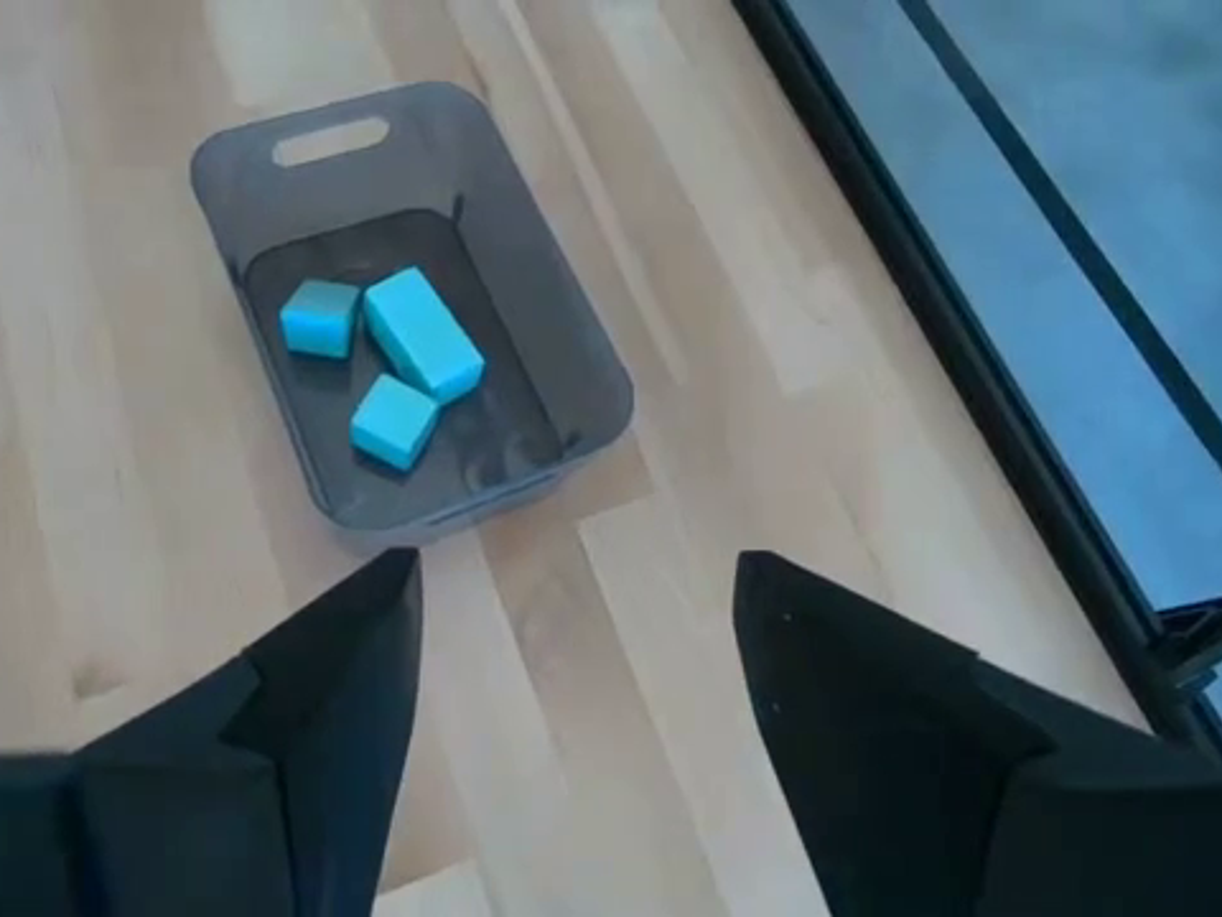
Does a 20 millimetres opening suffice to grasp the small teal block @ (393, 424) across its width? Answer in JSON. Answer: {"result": false}
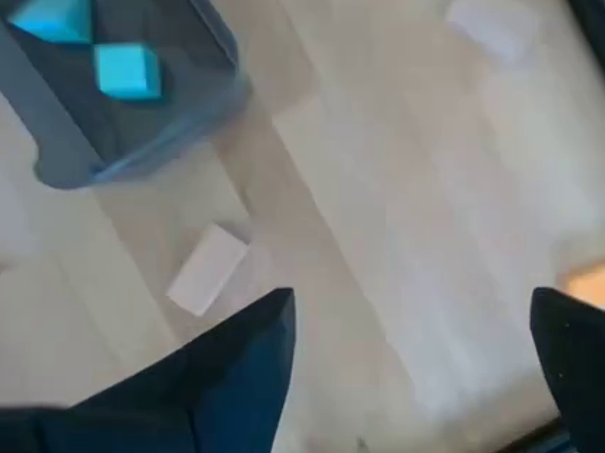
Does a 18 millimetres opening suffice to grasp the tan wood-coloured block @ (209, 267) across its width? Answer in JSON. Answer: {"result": false}
